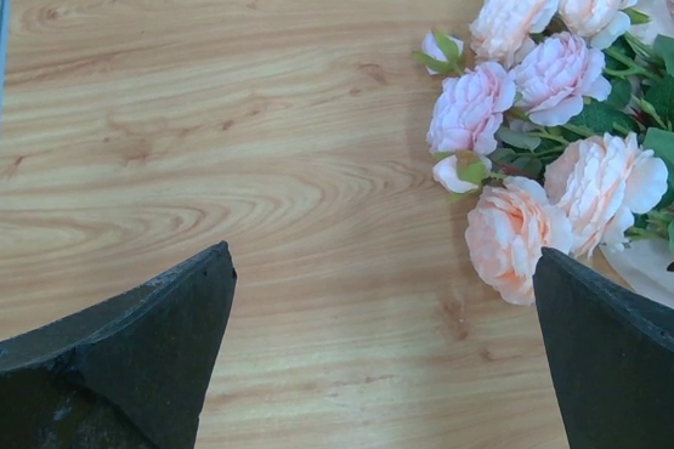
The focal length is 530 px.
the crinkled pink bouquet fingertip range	25.0 cm
